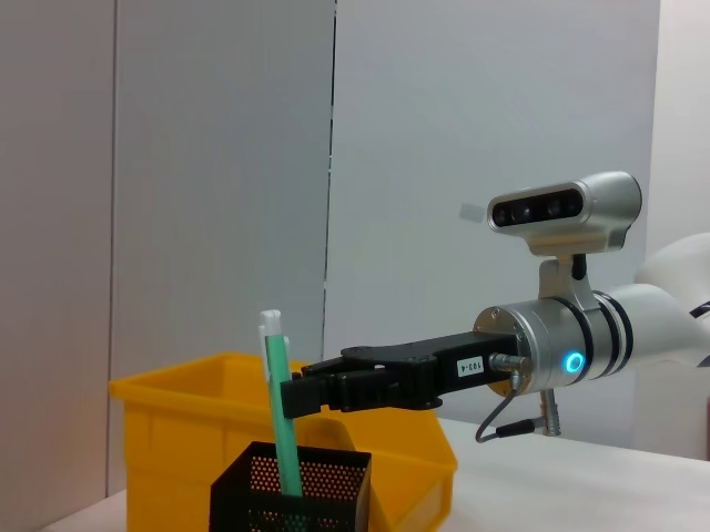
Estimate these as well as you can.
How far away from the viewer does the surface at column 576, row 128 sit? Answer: Around 82.2 cm.
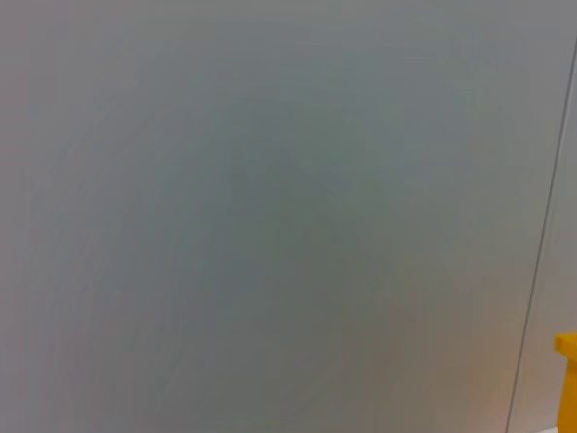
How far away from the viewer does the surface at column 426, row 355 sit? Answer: Around 41.0 cm.
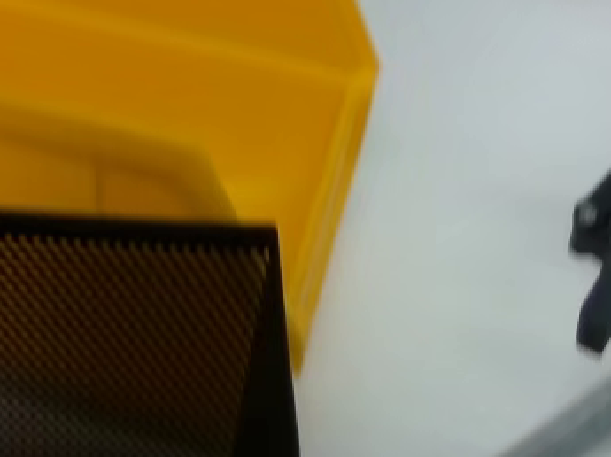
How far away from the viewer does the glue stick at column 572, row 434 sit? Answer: Around 35.1 cm.
